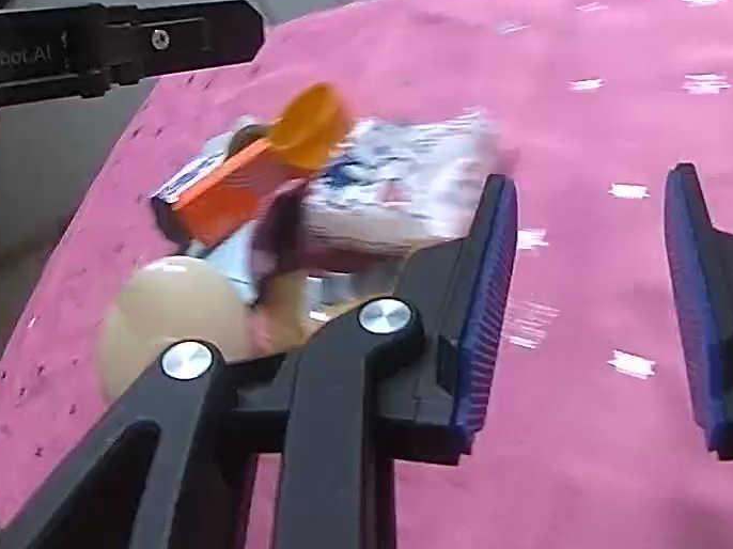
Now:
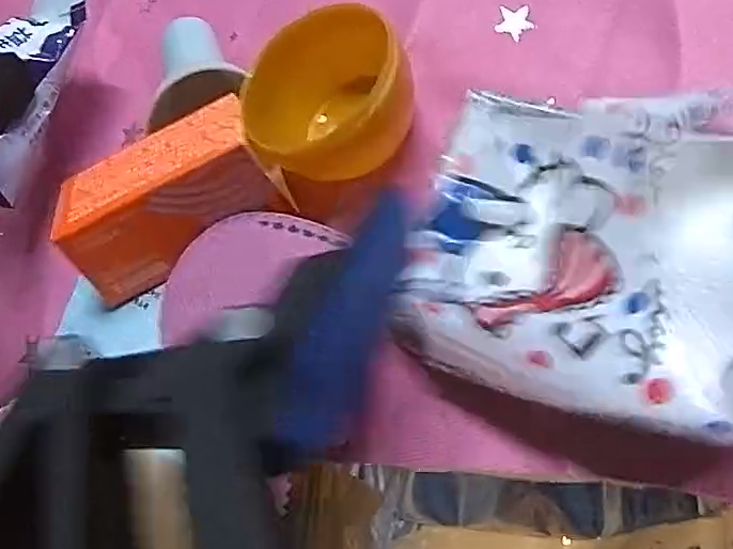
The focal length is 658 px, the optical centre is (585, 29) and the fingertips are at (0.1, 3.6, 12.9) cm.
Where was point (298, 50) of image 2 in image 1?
[298, 111]
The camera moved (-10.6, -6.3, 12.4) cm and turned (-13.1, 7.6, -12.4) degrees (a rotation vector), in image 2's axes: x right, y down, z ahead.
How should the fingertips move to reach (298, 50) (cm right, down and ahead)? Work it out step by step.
Match in image 1: (298, 111)
Lens distortion: large, but it has little effect on this depth
With the camera's turn undone = (298, 111) rotated by (13.1, -7.6, 12.4) degrees = (189, -118)
Disparity in y = -118 - 50 = -168 px
Pixels from centre = -118 - 29 = -147 px
Depth = (focal length * move down - pixels from centre * move ahead) / disparity = (658 * (-6.3) - (-147) * 12.4) / (-168) = (-4145.4 - (-1822.8)) / (-168) = -2322.6 / (-168) = 13.8 cm
Right of the camera ≈ -6.5 cm
Down from the camera ≈ 0.5 cm
From the fingertips = (right, down, depth) - fingertips = (-6.5, 0.5, 13.8) - (0.1, 3.6, 12.9) = (-6.6, -3.1, 0.9) cm
Between the fingers? no
